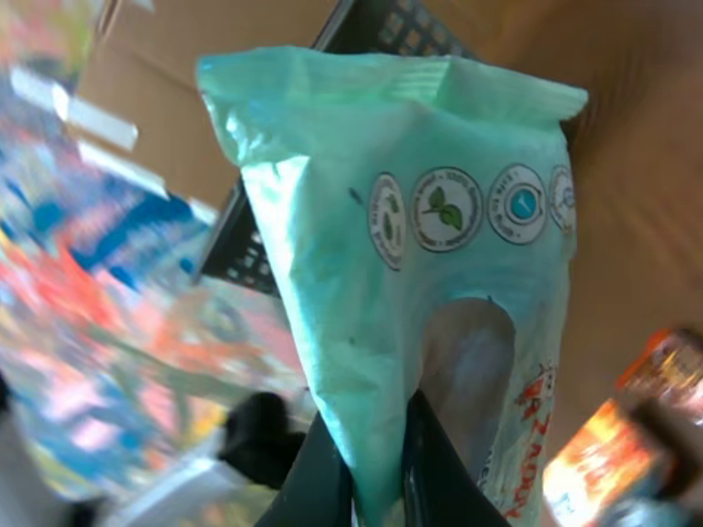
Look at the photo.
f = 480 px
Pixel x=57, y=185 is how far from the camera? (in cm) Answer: 96.4
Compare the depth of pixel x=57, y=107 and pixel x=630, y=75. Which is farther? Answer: pixel x=57, y=107
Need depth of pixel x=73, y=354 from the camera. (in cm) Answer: 116.7
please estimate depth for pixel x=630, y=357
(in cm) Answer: 32.9
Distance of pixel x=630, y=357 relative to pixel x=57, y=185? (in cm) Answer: 103.8
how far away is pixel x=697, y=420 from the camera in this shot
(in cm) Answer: 27.4
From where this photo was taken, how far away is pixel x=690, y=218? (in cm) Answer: 33.8
